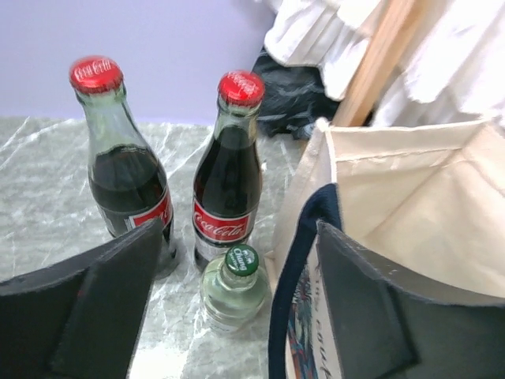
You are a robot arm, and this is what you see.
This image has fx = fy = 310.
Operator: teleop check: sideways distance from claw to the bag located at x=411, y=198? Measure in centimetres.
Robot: Best guess: 17.3 cm to the right.
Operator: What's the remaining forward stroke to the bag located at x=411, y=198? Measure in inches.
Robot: That'd be 4.8 in.
